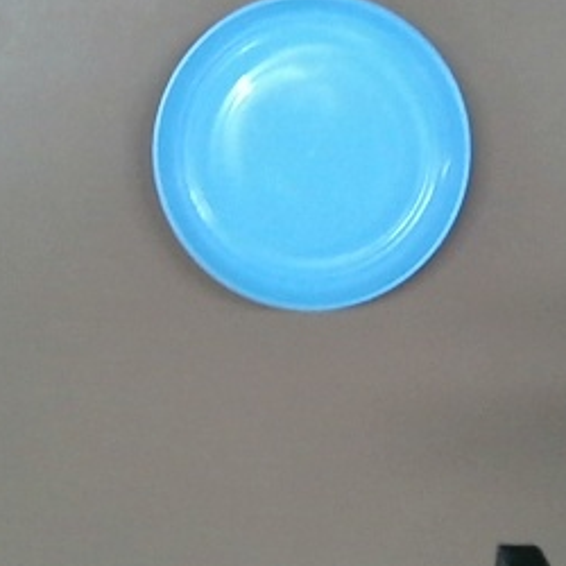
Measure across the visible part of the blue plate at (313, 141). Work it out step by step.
True size ≈ 20.0 cm
Opposite edges: (155, 150), (469, 150)
Size in the image = 469 - 155 = 314 px
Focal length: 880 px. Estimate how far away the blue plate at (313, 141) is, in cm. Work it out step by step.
Distance = focal length * true size / size in the image = 880 * 20.0 / 314 = 56.1 cm
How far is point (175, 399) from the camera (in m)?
0.601
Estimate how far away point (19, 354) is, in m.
0.600
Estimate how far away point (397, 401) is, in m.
0.597
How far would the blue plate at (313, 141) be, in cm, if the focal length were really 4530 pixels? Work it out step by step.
Distance = focal length * true size / size in the image = 4530 * 20.0 / 314 = 288.5 cm
